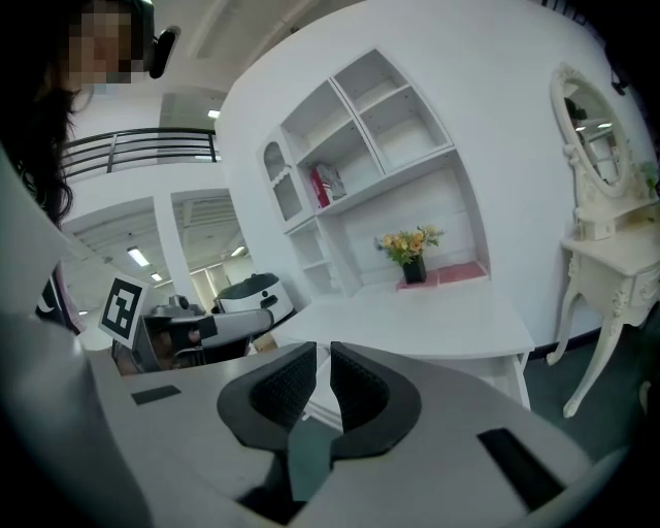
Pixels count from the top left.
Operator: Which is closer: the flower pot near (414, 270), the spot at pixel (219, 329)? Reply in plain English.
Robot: I'd say the spot at pixel (219, 329).
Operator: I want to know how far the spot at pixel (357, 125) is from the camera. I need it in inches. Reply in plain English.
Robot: Its depth is about 21.6 inches.
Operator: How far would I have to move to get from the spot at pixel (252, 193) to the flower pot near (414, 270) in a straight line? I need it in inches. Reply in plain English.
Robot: Around 67.3 inches.
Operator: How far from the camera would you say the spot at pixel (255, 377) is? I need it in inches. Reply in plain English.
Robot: Approximately 2.5 inches.
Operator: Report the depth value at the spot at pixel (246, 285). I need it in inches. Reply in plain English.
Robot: Looks like 45.7 inches.
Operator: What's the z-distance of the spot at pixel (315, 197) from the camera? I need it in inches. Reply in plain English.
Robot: Roughly 33.6 inches from the viewpoint.
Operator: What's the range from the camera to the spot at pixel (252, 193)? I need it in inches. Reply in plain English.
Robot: Depth: 60.1 inches.
